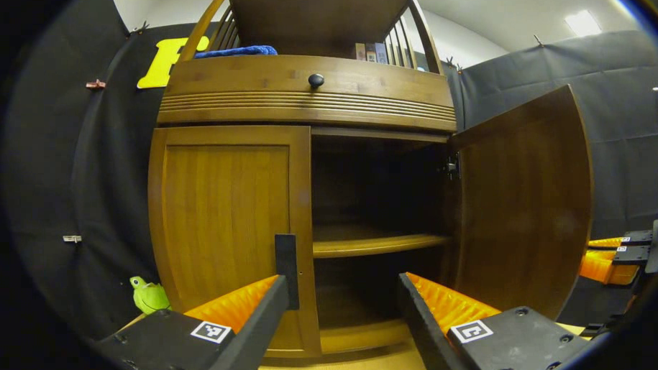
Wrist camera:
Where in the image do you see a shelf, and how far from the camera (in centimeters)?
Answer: (x=372, y=243), 39cm
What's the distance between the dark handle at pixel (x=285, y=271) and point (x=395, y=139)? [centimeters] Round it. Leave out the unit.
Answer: 31
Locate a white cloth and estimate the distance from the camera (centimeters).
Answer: white cloth not visible
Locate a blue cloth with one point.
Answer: (x=239, y=51)
